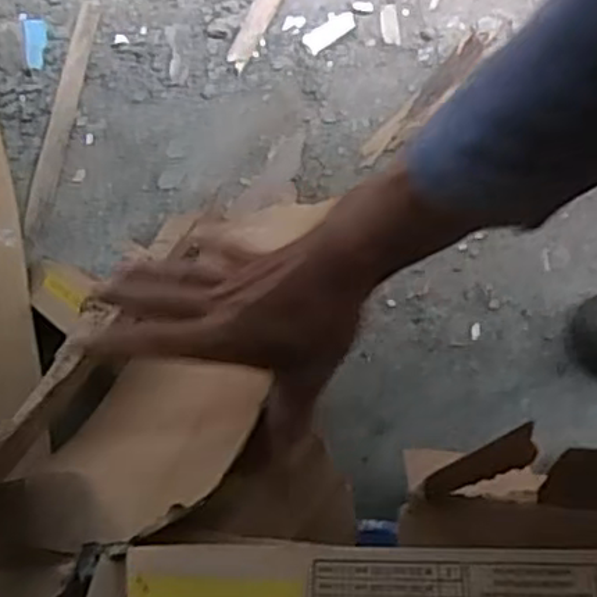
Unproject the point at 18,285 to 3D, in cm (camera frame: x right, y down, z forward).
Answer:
(-31.9, -1.6, 93.8)

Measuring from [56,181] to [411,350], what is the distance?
47.6 centimetres

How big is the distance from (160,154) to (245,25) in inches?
7.90

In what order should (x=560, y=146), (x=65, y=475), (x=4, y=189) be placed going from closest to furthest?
(x=560, y=146)
(x=65, y=475)
(x=4, y=189)

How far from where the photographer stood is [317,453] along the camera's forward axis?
576 millimetres

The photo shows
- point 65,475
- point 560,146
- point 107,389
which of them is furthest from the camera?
point 107,389

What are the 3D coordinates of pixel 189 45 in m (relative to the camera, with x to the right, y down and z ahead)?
(-0.137, -0.319, 1.016)

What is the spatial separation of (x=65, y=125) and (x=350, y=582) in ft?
2.467

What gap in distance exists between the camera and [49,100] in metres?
1.007

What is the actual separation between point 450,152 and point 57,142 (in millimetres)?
727

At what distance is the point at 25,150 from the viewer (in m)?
0.996

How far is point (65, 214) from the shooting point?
3.238ft

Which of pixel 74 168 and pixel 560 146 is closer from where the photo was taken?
pixel 560 146

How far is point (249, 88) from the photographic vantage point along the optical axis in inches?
40.05

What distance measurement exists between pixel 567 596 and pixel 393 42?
78.2cm

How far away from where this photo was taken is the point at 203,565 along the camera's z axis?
0.430m

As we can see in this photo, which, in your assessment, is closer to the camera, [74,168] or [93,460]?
[93,460]

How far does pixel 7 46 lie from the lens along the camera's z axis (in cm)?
100.6

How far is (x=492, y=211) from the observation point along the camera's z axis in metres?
0.409

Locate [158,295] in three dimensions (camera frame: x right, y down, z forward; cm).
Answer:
(-8.9, -0.2, 52.4)

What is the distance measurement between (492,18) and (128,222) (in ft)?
1.747

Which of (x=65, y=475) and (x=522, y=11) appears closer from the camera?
(x=65, y=475)

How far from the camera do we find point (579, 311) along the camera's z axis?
96.4 centimetres
